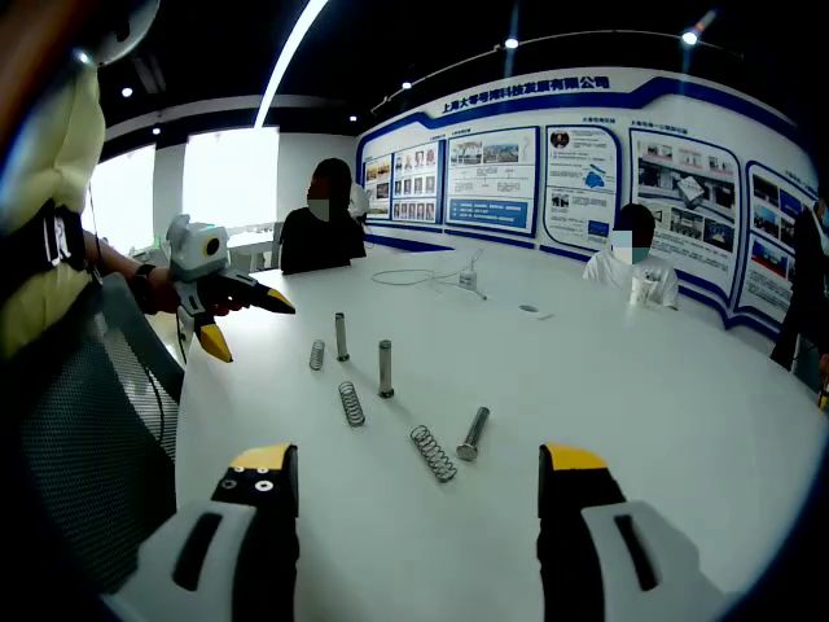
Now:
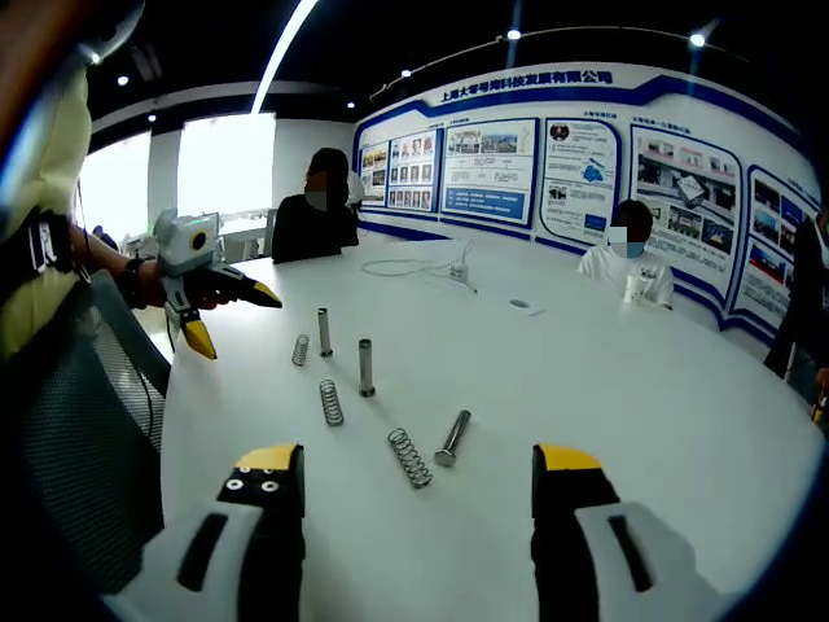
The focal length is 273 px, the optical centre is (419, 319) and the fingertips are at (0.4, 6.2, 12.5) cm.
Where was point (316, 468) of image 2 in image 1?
[335, 466]
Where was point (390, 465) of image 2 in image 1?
[413, 461]
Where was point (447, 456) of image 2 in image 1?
[469, 450]
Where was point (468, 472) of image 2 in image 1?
[487, 467]
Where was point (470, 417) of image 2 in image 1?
[489, 413]
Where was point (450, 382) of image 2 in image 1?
[466, 383]
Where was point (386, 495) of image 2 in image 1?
[407, 491]
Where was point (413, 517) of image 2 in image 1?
[438, 511]
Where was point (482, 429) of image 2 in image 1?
[498, 426]
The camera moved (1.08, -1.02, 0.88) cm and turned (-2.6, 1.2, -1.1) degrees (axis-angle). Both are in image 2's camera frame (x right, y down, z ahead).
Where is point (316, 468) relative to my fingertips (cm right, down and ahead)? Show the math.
In image 1: (335, 466)
Lens distortion: too large to triangulate
Estimated depth ≈ 17.2 cm
Right of the camera ≈ -7.7 cm
Down from the camera ≈ 11.1 cm
From the fingertips = (right, down, depth) - fingertips = (-7.7, 11.1, 17.2) - (0.4, 6.2, 12.5) = (-8.1, 4.9, 4.7) cm
Between the fingers? no
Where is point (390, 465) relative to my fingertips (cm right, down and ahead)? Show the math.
In image 1: (413, 461)
Lens distortion: too large to triangulate
Estimated depth ≈ 18.4 cm
Right of the camera ≈ -2.2 cm
Down from the camera ≈ 11.0 cm
From the fingertips = (right, down, depth) - fingertips = (-2.2, 11.0, 18.4) - (0.4, 6.2, 12.5) = (-2.6, 4.8, 5.9) cm
Between the fingers? no
